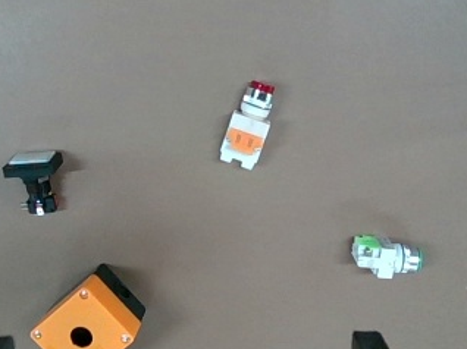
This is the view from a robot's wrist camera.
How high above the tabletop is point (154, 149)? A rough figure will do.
approximately 0 cm
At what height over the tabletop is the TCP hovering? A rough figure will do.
approximately 41 cm
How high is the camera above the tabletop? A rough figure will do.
approximately 56 cm
